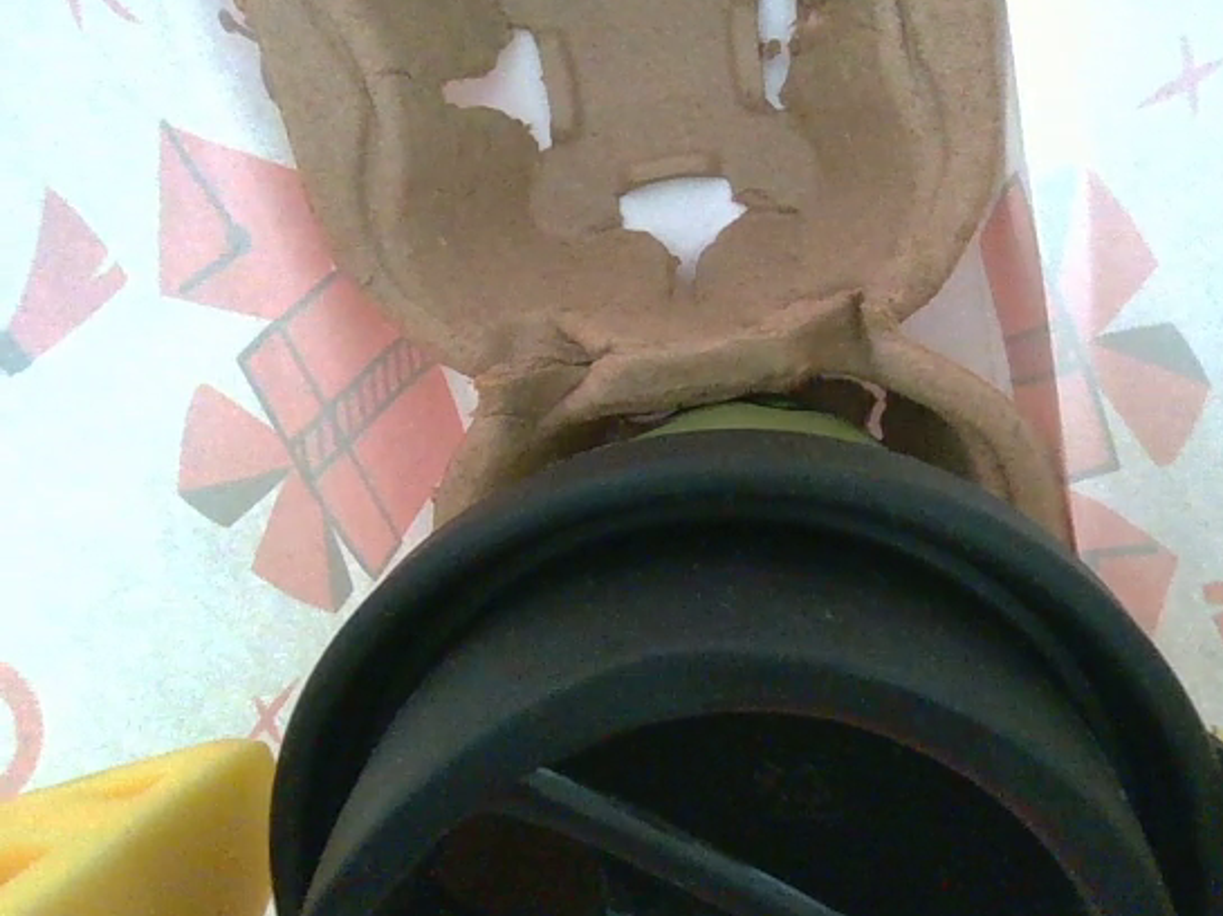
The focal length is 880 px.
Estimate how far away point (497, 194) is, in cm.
14.9
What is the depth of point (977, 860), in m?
0.078
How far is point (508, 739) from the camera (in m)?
0.065
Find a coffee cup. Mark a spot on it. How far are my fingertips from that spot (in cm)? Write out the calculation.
Where the fingertips would meet: at (721, 782), depth ≈ 9.3 cm
Coffee cup: at (741, 605), depth ≈ 6.7 cm
Forward = object depth − fingertip depth = 6.7 − 9.3 = -2.6 cm
Right of the fingertips ≈ 0.1 cm
Down from the fingertips ≈ -2.3 cm
Total distance = √(forward² + right² + down²) = √((-2.6)² + 0.1² + (-2.3)²) = 3.5 cm
